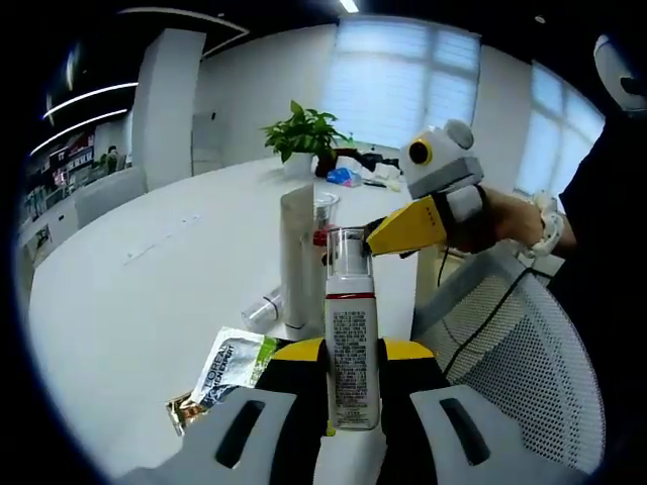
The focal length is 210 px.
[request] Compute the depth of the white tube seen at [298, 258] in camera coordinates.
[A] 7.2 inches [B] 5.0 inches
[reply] A
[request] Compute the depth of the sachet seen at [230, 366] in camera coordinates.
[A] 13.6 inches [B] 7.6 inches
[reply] B
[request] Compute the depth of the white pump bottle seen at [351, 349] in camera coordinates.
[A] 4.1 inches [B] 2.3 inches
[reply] A
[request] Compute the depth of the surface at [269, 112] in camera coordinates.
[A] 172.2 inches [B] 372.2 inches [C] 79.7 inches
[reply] C
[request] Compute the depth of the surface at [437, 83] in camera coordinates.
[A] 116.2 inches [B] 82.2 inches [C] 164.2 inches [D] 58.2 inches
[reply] D
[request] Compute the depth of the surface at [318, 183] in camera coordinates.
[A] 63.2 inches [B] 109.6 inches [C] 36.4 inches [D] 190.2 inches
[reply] C
